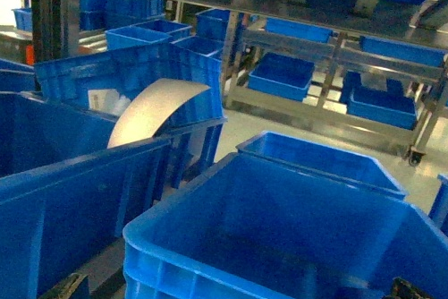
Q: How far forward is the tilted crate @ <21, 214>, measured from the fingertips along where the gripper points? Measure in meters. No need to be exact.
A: Close to 0.21 meters.
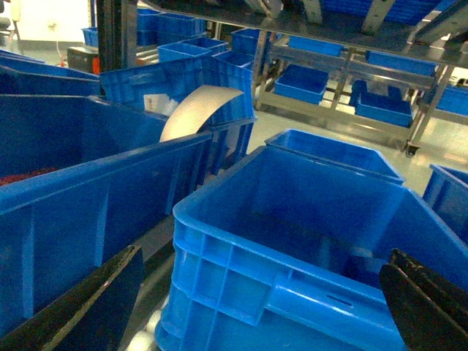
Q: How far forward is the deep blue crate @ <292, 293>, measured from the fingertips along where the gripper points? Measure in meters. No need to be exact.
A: Close to 0.08 meters.
